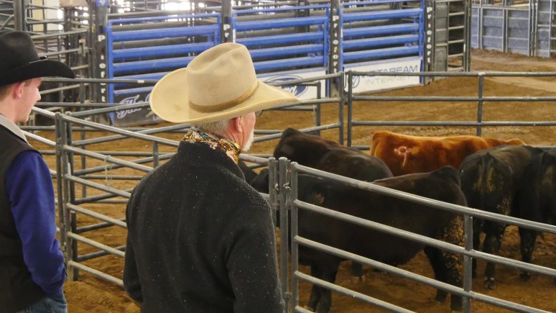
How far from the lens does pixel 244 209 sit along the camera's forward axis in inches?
95.4

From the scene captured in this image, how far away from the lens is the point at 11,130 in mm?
3121

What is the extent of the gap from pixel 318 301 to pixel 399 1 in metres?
11.2

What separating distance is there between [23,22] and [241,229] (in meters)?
7.01

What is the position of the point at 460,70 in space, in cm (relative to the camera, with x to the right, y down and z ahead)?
(380, -180, 1820)

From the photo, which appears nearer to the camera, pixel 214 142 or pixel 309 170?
pixel 214 142

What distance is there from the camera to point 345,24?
1669cm

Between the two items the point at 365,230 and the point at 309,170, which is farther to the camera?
the point at 365,230

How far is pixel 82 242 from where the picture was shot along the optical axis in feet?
22.9

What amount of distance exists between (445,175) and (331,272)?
112cm

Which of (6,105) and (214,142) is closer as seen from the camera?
(214,142)

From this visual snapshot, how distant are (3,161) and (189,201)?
91cm

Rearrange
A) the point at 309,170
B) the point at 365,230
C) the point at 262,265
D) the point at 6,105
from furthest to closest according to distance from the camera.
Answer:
1. the point at 365,230
2. the point at 309,170
3. the point at 6,105
4. the point at 262,265

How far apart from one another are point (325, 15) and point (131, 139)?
459cm

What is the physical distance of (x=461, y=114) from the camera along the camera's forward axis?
14.4 m

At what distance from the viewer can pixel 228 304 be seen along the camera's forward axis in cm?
257

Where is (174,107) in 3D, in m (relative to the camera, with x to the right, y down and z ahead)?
(-0.32, -0.15, 2.71)

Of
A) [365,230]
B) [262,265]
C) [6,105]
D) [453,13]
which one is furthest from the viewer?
[453,13]

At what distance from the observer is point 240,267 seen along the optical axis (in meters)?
2.42

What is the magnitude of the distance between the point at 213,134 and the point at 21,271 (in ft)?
3.59

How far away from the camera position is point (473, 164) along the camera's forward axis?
729cm

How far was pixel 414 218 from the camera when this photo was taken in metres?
6.29

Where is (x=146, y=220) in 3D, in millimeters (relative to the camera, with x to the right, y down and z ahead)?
(-397, 193, 2595)
